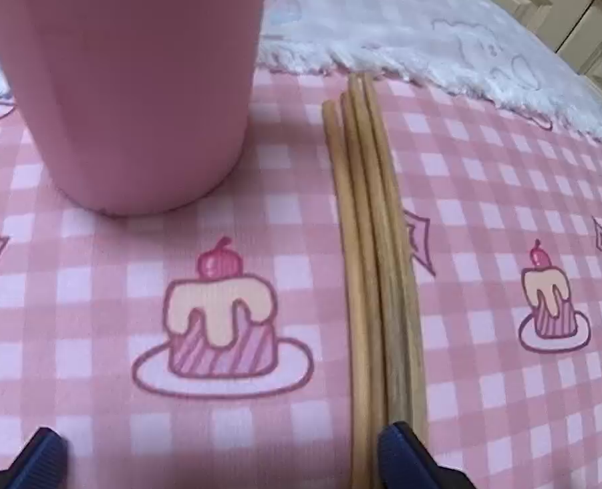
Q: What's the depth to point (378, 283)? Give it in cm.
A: ~14.3 cm
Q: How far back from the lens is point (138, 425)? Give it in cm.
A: ~10.4 cm
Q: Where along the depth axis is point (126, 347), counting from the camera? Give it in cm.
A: ~11.3 cm
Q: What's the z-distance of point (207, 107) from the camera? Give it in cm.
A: ~10.8 cm
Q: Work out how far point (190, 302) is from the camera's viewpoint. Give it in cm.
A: ~12.4 cm
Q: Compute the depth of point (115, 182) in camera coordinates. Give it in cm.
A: ~11.5 cm
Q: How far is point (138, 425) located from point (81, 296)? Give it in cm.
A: ~4.5 cm
